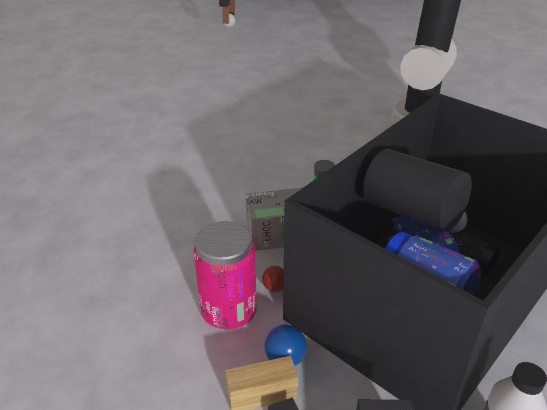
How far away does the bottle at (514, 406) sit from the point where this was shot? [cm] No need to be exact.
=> 58
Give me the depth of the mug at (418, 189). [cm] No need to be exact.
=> 71
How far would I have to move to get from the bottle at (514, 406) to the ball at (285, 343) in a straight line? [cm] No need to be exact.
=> 27
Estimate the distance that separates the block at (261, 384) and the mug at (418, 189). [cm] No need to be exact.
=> 31
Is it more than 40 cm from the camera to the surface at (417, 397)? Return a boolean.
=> True
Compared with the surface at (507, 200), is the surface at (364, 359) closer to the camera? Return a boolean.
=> True
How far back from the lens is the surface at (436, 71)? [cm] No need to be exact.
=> 114
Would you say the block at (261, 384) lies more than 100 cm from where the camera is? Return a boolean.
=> False
